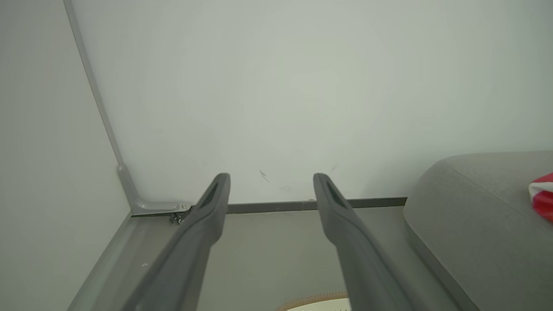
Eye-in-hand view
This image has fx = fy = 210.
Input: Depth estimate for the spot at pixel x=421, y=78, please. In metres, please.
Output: The spot at pixel x=421, y=78 lies at roughly 0.681 m from the camera.
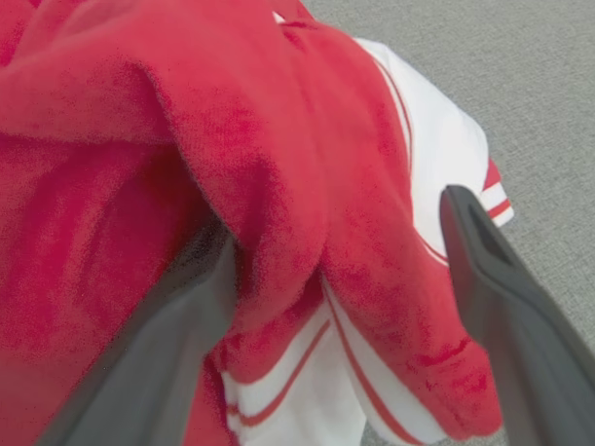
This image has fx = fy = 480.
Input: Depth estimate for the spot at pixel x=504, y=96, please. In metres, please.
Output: The spot at pixel x=504, y=96 lies at roughly 0.276 m from the camera.
